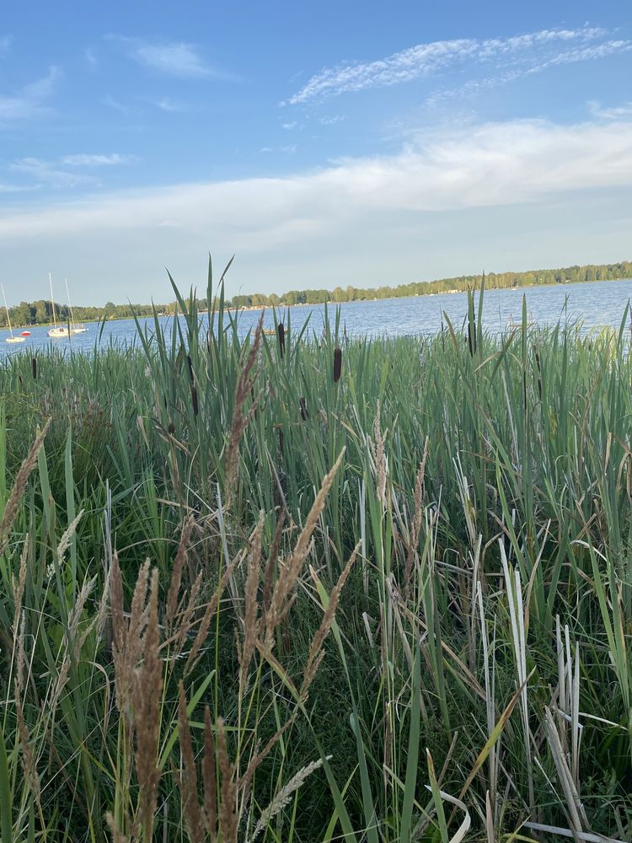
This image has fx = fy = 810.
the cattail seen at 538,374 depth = 376.0 cm
